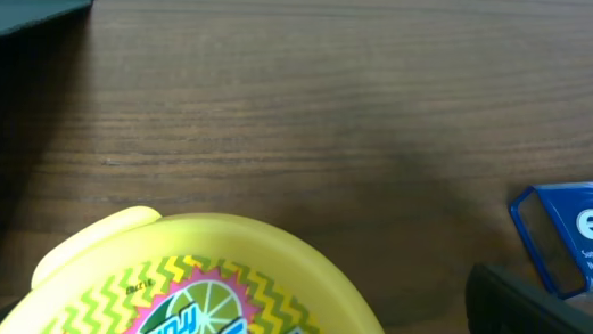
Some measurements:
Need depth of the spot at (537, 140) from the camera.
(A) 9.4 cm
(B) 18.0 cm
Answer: B
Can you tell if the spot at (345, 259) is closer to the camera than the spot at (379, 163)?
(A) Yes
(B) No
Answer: A
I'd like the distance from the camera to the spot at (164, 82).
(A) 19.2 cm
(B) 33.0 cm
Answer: A
